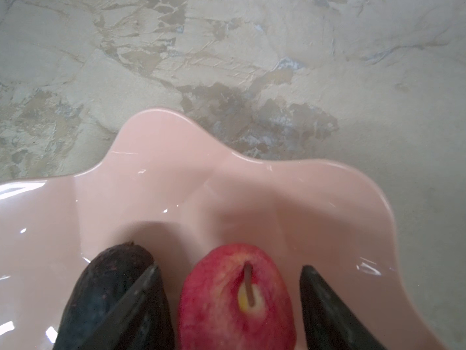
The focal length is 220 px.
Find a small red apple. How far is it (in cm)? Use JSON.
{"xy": [235, 310], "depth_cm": 8.4}
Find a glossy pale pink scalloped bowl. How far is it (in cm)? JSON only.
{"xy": [173, 193], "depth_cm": 12.7}
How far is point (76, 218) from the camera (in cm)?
12.7
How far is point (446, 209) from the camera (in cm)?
14.1
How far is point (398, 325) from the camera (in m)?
0.089
